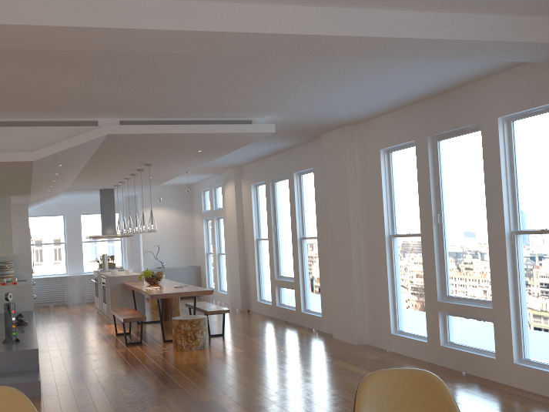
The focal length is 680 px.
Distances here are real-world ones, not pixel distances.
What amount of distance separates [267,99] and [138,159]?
10.3 ft

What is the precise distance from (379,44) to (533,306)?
9.07 ft

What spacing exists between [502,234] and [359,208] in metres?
2.64

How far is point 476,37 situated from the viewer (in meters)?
4.58

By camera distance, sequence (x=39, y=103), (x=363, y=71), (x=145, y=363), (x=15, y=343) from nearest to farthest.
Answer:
(x=363, y=71)
(x=39, y=103)
(x=15, y=343)
(x=145, y=363)

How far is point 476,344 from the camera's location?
21.7 feet

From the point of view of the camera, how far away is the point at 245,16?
403 centimetres

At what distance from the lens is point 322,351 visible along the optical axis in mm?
8135

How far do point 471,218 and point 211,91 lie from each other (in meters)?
2.74

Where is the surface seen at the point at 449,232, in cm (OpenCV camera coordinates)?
(174, 27, 695)

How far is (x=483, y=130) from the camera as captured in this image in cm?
627

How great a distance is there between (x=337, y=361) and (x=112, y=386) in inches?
96.1

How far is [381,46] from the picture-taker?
15.0 feet

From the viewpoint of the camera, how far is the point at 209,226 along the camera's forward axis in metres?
15.7

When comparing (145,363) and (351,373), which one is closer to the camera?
(351,373)

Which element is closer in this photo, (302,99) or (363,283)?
(302,99)

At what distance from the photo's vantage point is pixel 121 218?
54.6 ft

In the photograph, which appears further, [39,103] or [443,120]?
[443,120]

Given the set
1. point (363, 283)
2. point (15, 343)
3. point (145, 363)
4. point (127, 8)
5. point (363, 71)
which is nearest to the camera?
point (127, 8)

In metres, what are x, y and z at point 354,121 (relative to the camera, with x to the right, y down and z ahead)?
(0.94, -1.00, 8.20)

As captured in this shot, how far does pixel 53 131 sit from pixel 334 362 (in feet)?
12.6

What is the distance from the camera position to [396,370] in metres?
3.41

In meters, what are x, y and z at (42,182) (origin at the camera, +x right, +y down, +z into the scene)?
(-3.25, -0.34, 9.39)
